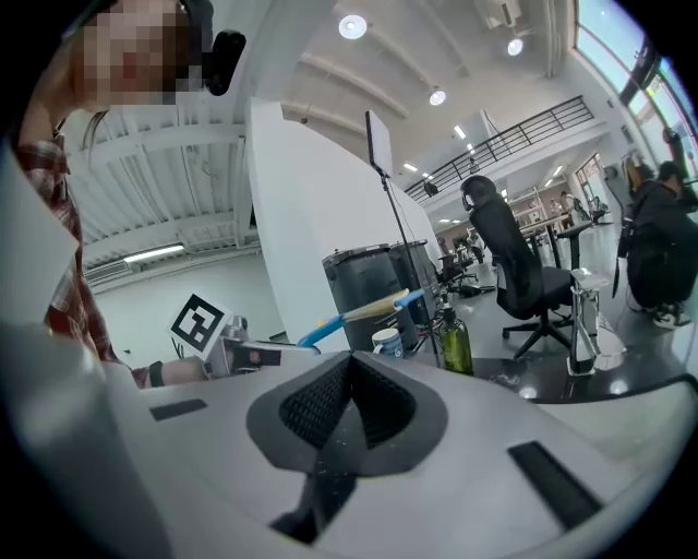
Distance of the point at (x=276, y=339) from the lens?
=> Approximately 3.85 metres.
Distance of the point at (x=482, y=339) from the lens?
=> Approximately 1.15 metres.
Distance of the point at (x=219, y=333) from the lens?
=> Approximately 0.15 metres.
